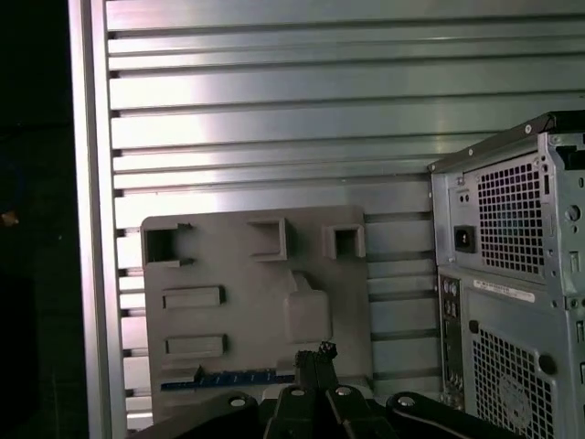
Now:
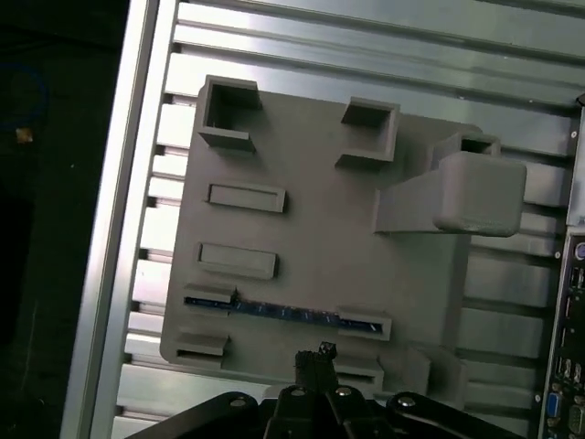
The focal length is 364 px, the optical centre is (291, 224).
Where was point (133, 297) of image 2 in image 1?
[126, 387]
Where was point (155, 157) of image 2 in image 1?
[120, 279]
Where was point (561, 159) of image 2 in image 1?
[426, 213]
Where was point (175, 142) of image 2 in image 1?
[132, 265]
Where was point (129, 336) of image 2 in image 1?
[128, 416]
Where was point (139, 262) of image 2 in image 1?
[125, 360]
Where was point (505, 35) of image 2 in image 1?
[363, 128]
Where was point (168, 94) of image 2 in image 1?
[119, 229]
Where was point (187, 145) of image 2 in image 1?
[141, 266]
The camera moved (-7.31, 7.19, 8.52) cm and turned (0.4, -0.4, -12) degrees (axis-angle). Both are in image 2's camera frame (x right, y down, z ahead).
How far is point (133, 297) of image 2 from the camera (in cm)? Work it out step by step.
Match in image 1: (126, 387)
Lens distortion: small
With the camera's turn undone = (126, 387) rotated by (-0.4, 0.4, 12) degrees = (98, 352)
Parallax in y = 352 - 297 = 55 px
Pixels from centre = 352 - 224 = 128 px
Depth = (focal length * move down - pixels from centre * move ahead) / parallax = (364 * 7.19 - 128 * 8.52) / 55 = (2617.16 - 1090.56) / 55 = 1526.6 / 55 = 27.8 cm
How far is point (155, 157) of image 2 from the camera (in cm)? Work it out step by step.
Match in image 1: (120, 279)
Lens distortion: small
With the camera's turn undone = (120, 279) rotated by (-0.4, 0.4, 12) degrees = (115, 245)
Parallax in y = 245 - 157 = 88 px
Pixels from centre = 245 - 224 = 21 px
Depth = (focal length * move down - pixels from centre * move ahead) / parallax = (364 * 7.19 - 21 * 8.52) / 88 = (2617.16 - 178.92) / 88 = 2438.24 / 88 = 27.7 cm
